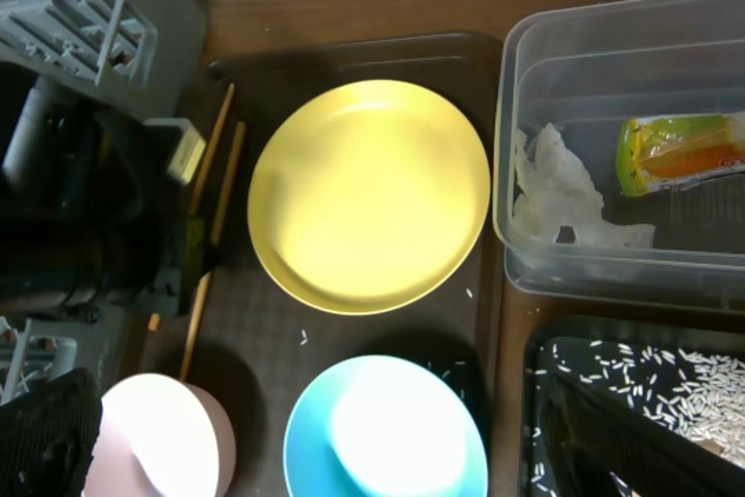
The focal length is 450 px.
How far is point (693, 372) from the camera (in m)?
0.253
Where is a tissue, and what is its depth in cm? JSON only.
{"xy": [559, 202], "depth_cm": 28.2}
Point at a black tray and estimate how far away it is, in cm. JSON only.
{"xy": [255, 367], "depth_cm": 34.8}
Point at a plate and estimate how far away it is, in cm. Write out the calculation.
Pixel: (369, 193)
Opposite edges: (369, 82), (369, 314)
Apparent span = 314 - 82 = 232 px
Actual span ~ 18.6 cm
Depth = focal length * actual span / apparent span = 450 * 18.6 / 232 = 36.1 cm
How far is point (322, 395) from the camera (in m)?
0.297
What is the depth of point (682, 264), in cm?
19.0
